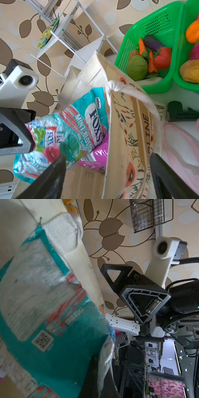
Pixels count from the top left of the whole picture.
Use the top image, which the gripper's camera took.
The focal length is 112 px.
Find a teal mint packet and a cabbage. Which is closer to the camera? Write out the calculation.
Teal mint packet: pixel (69, 129), depth ~ 16.3 cm
Cabbage: pixel (137, 68), depth ~ 42.5 cm
Compare the depths: 16.3 < 42.5
Answer: teal mint packet
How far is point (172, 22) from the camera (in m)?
0.482
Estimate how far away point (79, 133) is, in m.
0.169
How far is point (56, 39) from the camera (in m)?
0.428
